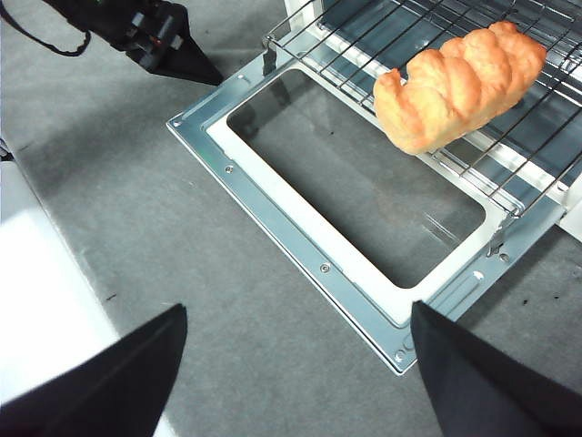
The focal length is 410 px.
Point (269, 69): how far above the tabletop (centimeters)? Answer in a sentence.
Relative to the tabletop, the height of point (269, 69) is 4.1 cm.
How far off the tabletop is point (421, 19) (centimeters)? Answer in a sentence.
Relative to the tabletop, the height of point (421, 19) is 3.2 cm.
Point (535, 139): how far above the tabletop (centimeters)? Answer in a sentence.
Relative to the tabletop, the height of point (535, 139) is 2.6 cm.
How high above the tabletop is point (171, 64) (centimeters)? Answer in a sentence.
Measured up from the tabletop, point (171, 64) is at 6.0 cm.
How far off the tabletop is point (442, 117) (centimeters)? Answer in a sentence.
Point (442, 117) is 11.6 cm above the tabletop.
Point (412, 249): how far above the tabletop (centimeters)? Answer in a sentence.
Relative to the tabletop, the height of point (412, 249) is 0.0 cm.
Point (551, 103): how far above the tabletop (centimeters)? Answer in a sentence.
Point (551, 103) is 2.6 cm above the tabletop.
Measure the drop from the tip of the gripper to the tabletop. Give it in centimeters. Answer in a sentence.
The tool tip's height over the tabletop is 20.1 cm.
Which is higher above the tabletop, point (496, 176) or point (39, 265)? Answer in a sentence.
Of point (496, 176) and point (39, 265), point (496, 176) is higher.
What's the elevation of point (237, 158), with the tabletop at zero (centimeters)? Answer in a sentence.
Measured up from the tabletop, point (237, 158) is at 3.8 cm.
